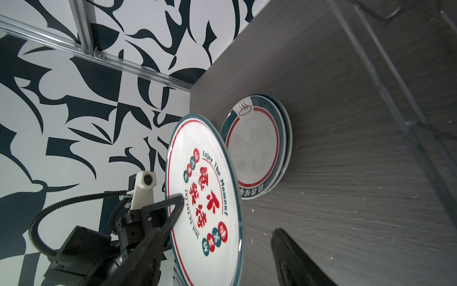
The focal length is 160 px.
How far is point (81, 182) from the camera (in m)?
0.557
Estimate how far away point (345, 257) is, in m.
0.202
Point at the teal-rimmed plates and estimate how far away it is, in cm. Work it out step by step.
Position in the image: (257, 148)
Edges: (245, 97), (275, 185)
Size in pixels = sqrt((275 - 245)**2 + (185 - 97)**2) = 93 px
True size ~ 18.9 cm
Distance = focal length * true size / size in pixels = 160 * 18.9 / 93 = 32.5 cm
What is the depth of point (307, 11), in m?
0.288
